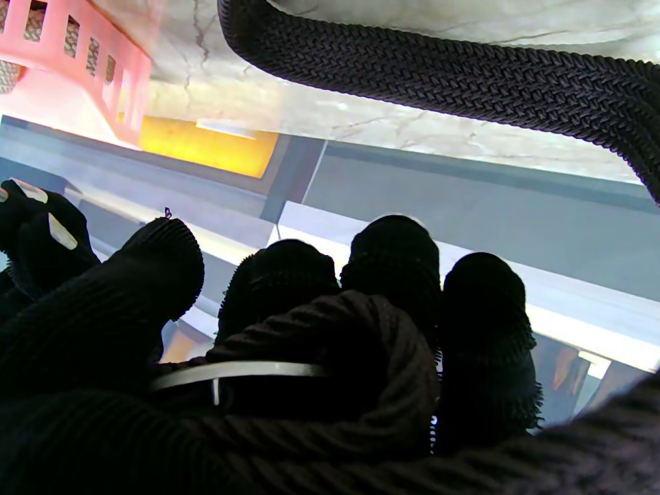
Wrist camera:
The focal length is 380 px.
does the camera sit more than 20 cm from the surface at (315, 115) yes
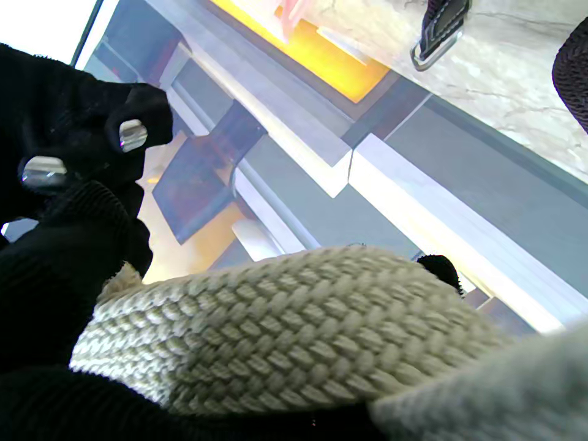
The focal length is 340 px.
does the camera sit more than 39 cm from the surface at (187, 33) yes
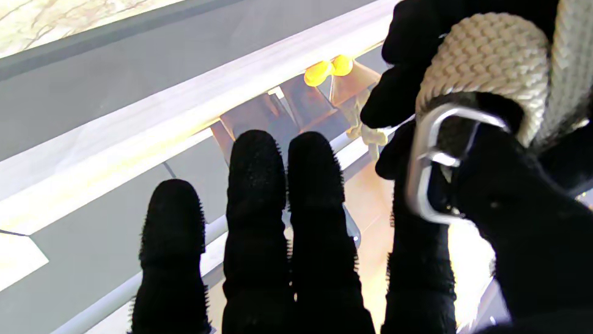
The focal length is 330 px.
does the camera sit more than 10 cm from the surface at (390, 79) yes
